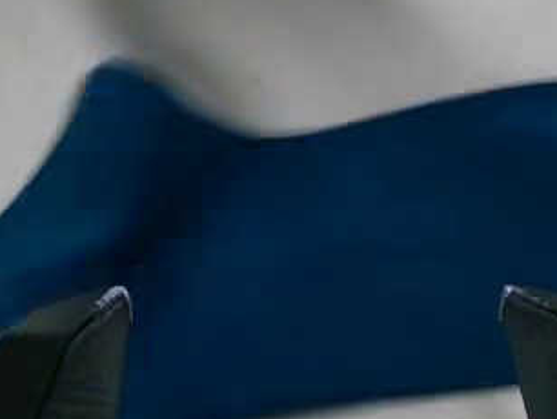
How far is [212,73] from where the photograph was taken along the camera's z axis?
209 mm

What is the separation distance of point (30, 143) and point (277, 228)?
0.241 ft

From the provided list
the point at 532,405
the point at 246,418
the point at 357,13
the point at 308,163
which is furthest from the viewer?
the point at 357,13

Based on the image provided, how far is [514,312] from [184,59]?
0.454 feet

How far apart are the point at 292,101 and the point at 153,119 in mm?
43

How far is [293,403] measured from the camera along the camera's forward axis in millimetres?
149

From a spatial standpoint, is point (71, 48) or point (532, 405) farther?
point (71, 48)

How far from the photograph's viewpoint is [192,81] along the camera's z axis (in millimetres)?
206

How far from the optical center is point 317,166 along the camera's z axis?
0.186 m

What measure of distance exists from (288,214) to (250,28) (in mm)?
74

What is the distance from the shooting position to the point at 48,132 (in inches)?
7.63

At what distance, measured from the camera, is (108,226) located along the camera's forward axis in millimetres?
166

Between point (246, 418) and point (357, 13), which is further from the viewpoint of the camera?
point (357, 13)

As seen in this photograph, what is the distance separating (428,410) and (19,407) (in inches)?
4.02

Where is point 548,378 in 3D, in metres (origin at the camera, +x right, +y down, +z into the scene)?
(0.034, 0.022, 0.090)

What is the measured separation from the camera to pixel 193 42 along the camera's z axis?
0.711 feet

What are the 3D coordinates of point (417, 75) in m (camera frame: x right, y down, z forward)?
(0.040, -0.039, 0.208)

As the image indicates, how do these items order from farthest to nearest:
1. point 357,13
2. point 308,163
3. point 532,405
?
point 357,13, point 308,163, point 532,405

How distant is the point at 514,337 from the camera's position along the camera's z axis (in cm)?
10.5

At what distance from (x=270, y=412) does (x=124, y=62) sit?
11.6cm

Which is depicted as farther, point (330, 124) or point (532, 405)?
point (330, 124)

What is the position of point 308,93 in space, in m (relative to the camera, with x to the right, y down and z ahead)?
(0.008, -0.033, 0.204)

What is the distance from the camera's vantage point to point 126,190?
170 mm
